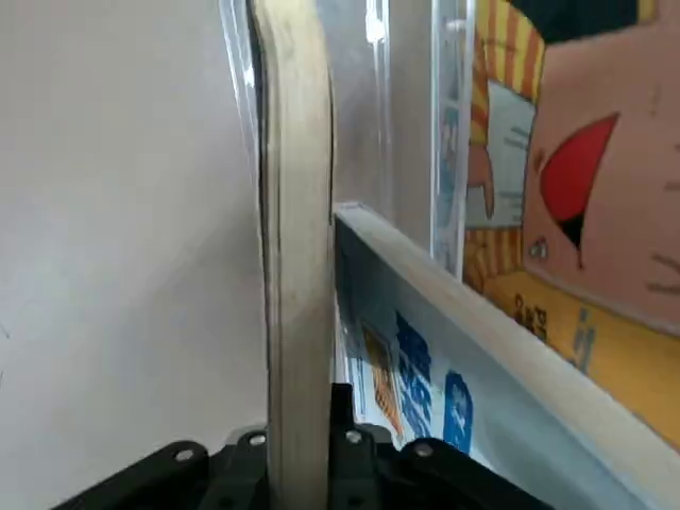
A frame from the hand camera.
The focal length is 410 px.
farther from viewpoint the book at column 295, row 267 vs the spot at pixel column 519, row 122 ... the spot at pixel column 519, row 122
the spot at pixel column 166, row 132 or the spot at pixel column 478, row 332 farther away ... the spot at pixel column 166, row 132
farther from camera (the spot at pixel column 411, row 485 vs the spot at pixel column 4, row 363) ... the spot at pixel column 4, row 363
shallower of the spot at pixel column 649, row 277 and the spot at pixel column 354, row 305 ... the spot at pixel column 649, row 277
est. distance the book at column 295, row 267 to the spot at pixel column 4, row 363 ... 46 centimetres
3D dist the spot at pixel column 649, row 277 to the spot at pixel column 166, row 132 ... 32 centimetres
